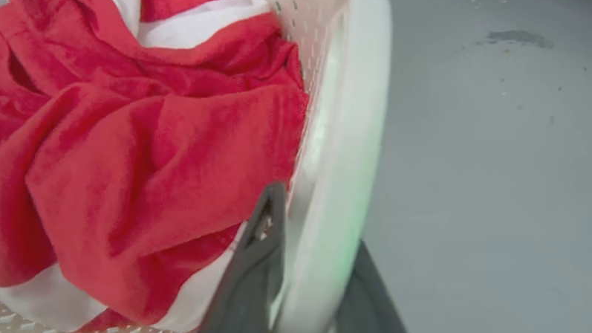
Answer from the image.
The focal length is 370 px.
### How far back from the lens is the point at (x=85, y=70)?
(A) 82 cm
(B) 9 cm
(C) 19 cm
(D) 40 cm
C

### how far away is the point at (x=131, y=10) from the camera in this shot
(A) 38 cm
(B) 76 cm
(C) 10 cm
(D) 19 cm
D

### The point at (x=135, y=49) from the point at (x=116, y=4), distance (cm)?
3 cm.

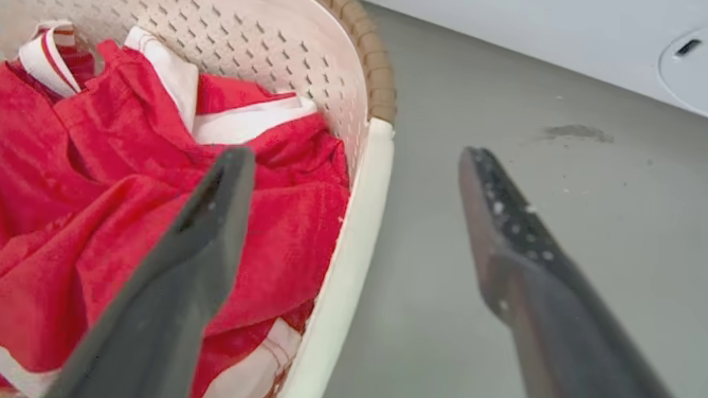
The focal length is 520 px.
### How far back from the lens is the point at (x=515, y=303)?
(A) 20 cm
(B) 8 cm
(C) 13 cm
B

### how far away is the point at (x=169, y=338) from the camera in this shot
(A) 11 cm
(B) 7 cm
B

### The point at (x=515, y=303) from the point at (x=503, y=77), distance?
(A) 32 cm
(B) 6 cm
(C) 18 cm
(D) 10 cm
A

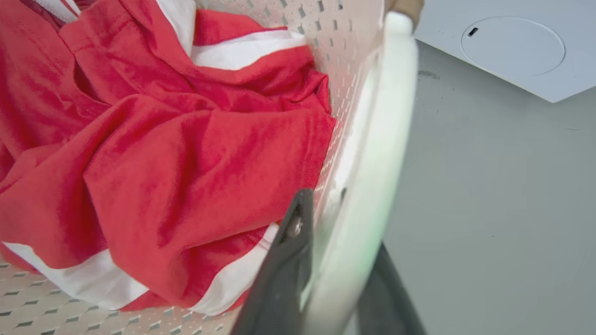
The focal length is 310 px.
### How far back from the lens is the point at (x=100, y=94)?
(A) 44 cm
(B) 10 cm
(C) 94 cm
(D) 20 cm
D

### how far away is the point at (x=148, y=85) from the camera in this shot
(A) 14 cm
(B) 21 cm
B

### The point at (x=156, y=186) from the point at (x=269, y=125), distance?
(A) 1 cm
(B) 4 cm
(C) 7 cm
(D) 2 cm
C

